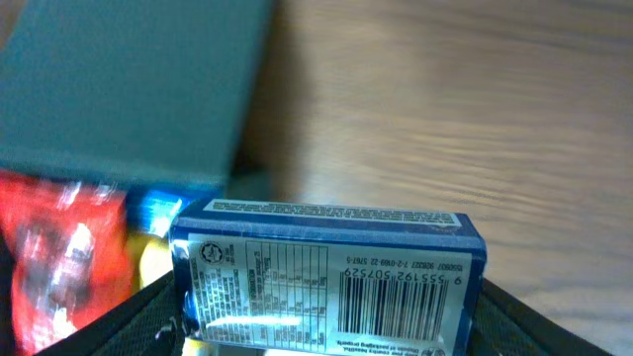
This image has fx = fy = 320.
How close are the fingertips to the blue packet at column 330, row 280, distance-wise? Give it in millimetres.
Roughly 23mm.
